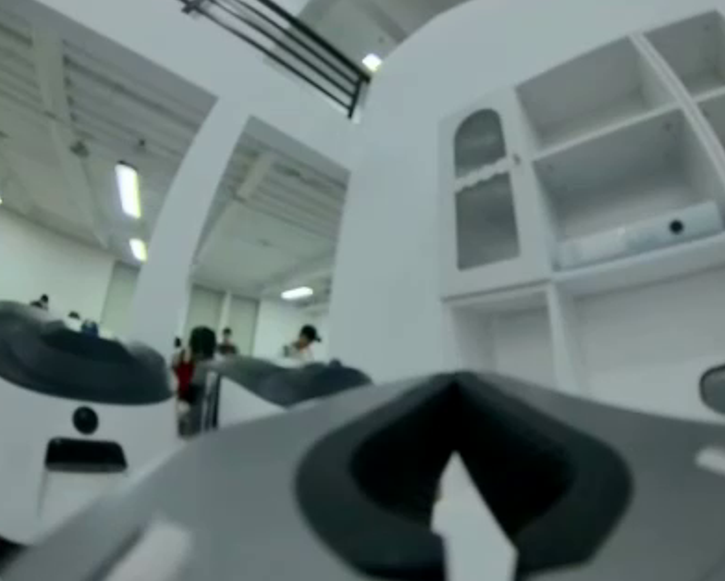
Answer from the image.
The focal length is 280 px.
sensor-to-point at 620,158 distance (centimetres): 44.4
sensor-to-point at 681,315 distance (centimetres): 38.7
sensor-to-point at 609,160 distance (centimetres): 46.1
sensor-to-point at 285,32 distance (centimetres): 180.9
sensor-to-point at 435,141 distance (centimetres): 121.1
sensor-to-point at 557,4 distance (centimetres): 70.7
the point at 328,4 observed depth (centimetres): 252.7
